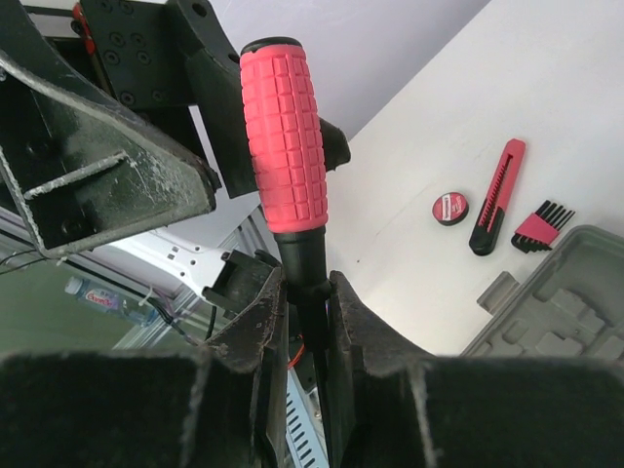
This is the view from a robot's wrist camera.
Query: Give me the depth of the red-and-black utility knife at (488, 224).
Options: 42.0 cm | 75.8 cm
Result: 42.0 cm
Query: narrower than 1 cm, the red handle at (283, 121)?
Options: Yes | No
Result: No
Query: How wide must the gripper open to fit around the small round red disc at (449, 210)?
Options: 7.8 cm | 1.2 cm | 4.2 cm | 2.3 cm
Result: 4.2 cm
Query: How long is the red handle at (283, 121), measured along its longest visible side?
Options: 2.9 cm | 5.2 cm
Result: 5.2 cm
